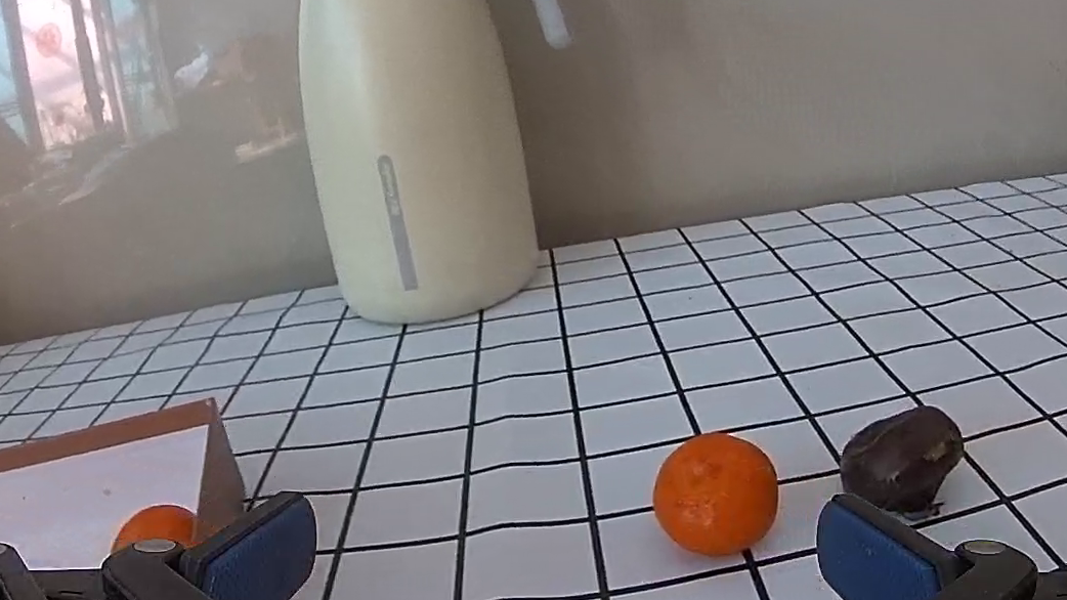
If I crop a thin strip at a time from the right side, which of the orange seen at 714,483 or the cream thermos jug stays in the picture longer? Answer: the cream thermos jug
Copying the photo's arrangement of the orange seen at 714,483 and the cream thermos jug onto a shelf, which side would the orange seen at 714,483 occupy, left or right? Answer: right
